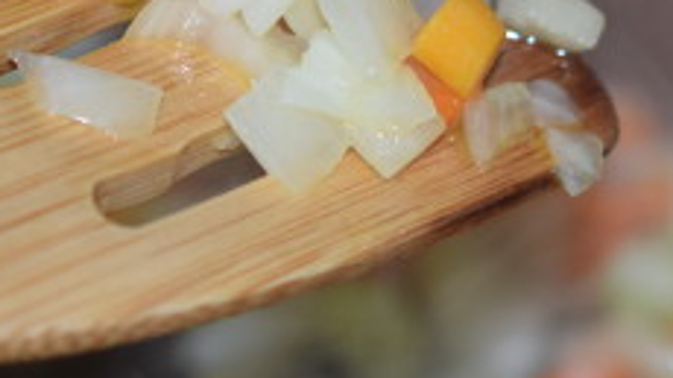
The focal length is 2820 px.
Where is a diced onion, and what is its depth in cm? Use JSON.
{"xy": [92, 95], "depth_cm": 23.9}
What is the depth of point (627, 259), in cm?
32.7
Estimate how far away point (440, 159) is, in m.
0.242
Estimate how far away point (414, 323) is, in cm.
32.3
